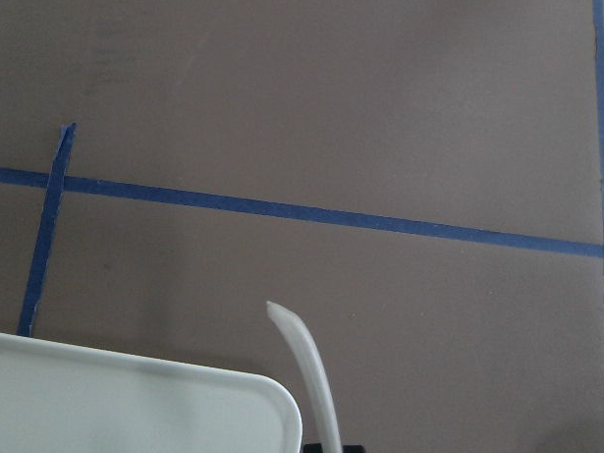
In three-dimensional space, how far apart are the spot at (458,197) and the spot at (497,217) in centimeters? A rough figure will do. -> 3
From this vantage point, how far off is the spot at (550,149) in centimeters? A rough figure will do. -> 36
Along the viewing direction, how far away is the spot at (48,257) in centimeters? A rough figure will do. -> 29
How far apart are the spot at (48,257) and the spot at (540,60) in real space, point to point in centimeters? A rough figure will do. -> 40
What's the range from the camera to the spot at (497,217) in centimeters? A rough figure will do. -> 34
depth of the spot at (458,197)
Use centimeters. A rough figure will do. -> 34
